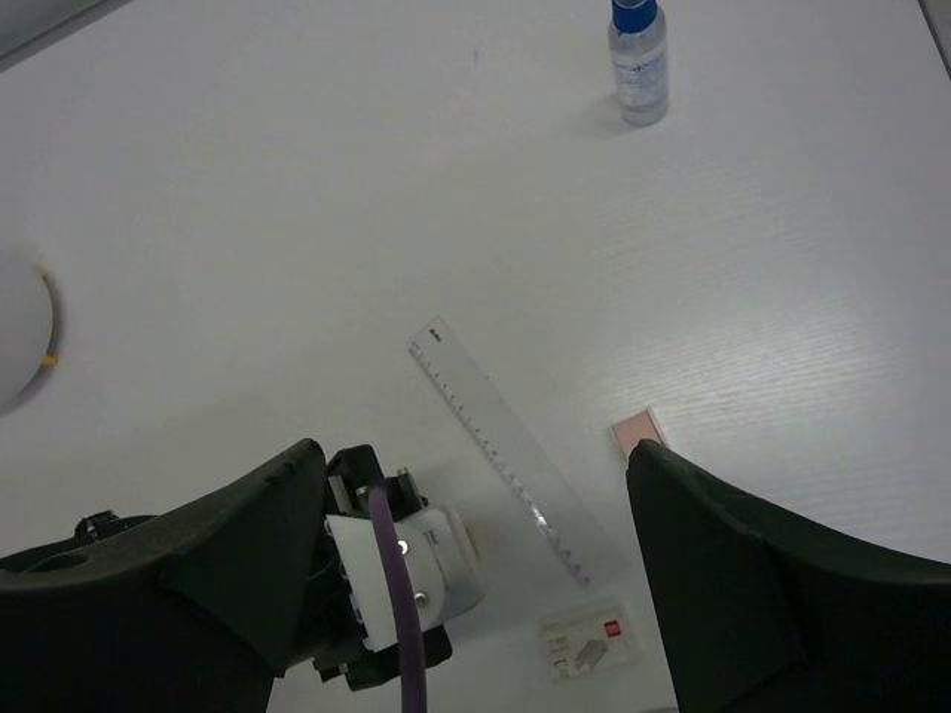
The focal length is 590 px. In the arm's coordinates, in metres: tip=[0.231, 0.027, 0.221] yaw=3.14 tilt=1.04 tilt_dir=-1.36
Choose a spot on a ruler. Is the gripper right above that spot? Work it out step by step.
Ruler: at (575, 538)
Where the gripper would land: (604, 453)
Offset right in the image: about -0.020 m
Offset up in the image: about -0.053 m
Image right, in the arm's axes = (cos(yaw), sin(yaw)) = (cos(3.14), sin(3.14)) = (-1.000, 0.002)
Image up, in the arm's axes = (-sin(yaw), cos(yaw)) = (-0.002, -1.000)
Move = offset right * image right + offset up * image up = -0.020 * (-1.000, 0.002) + (-0.053) * (-0.002, -1.000) = (0.020, 0.053) m
Target = tip + move = (0.231, 0.027) + (0.020, 0.053) = (0.251, 0.080) m
Distance to move = sqrt(0.020^2 + 0.053^2) = 0.057 m
Lined up (within 0.02 m)? 0.057 >= 0.02, so no
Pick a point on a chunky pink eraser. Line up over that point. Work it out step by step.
Chunky pink eraser: at (639, 427)
Where the gripper would land: (604, 453)
Offset right in the image: about 0.022 m
Offset up in the image: about 0.016 m
Image right, in the arm's axes = (cos(yaw), sin(yaw)) = (cos(3.14), sin(3.14)) = (-1.000, 0.002)
Image up, in the arm's axes = (-sin(yaw), cos(yaw)) = (-0.002, -1.000)
Move = offset right * image right + offset up * image up = 0.022 * (-1.000, 0.002) + 0.016 * (-0.002, -1.000) = (-0.022, -0.016) m
Target = tip + move = (0.231, 0.027) + (-0.022, -0.016) = (0.209, 0.011) m
Distance to move = sqrt((-0.022)^2 + (-0.016)^2) = 0.027 m
Lined up already (within 0.02 m)? 0.027 >= 0.02, so no
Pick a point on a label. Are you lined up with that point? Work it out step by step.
Label: at (642, 75)
Where the gripper would land: (604, 453)
Offset right in the image: about 0.040 m
Offset up in the image: about 0.214 m
Image right, in the arm's axes = (cos(yaw), sin(yaw)) = (cos(3.14), sin(3.14)) = (-1.000, 0.002)
Image up, in the arm's axes = (-sin(yaw), cos(yaw)) = (-0.002, -1.000)
Move = offset right * image right + offset up * image up = 0.040 * (-1.000, 0.002) + 0.214 * (-0.002, -1.000) = (-0.040, -0.214) m
Target = tip + move = (0.231, 0.027) + (-0.040, -0.214) = (0.191, -0.187) m
Distance to move = sqrt((-0.040)^2 + (-0.214)^2) = 0.218 m
Lined up (within 0.02 m)? 0.218 >= 0.02, so no
